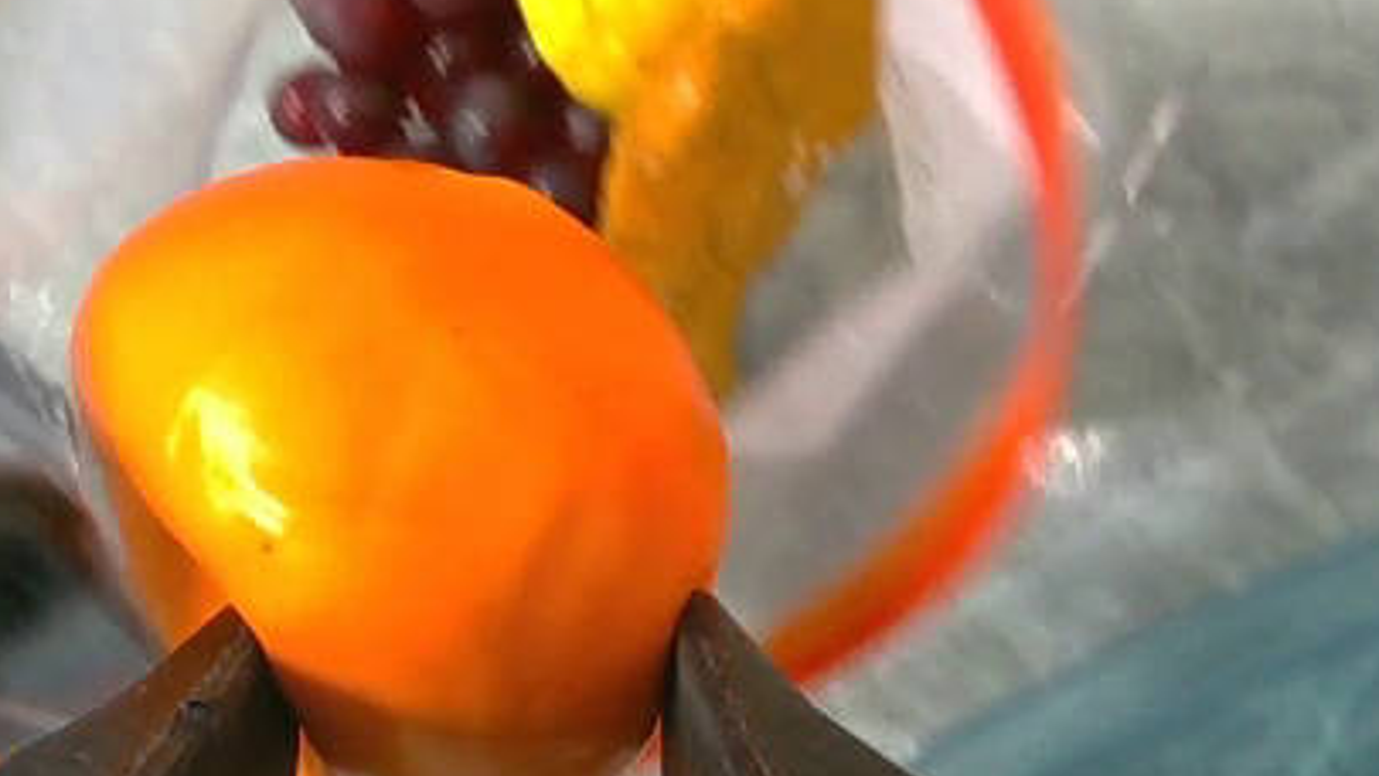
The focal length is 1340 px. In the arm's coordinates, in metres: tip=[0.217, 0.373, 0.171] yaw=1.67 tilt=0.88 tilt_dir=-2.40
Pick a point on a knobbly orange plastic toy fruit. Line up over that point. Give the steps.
Knobbly orange plastic toy fruit: at (400, 420)
Where the gripper would land: (959, 419)
Gap right in the image ≈ 0.014 m (measured parallel to the ground, though from here the point appears left of the landing spot)
Gap up in the image ≈ 0.028 m
Image right, in the arm's axes = (cos(yaw), sin(yaw)) = (cos(1.67), sin(1.67)) = (-0.099, 0.995)
Image up, in the arm's axes = (-sin(yaw), cos(yaw)) = (-0.995, -0.099)
Move = gap right × image right + gap up × image up = 0.014 × (-0.099, 0.995) + 0.028 × (-0.995, -0.099) = (-0.029, 0.011) m
New position = tip + move = (0.217, 0.373) + (-0.029, 0.011) = (0.188, 0.384) m
Distance to move = √((-0.029)² + 0.011²) = 0.031 m
Lined up before the move (within 0.02 m)? 0.031 ≥ 0.02, so no
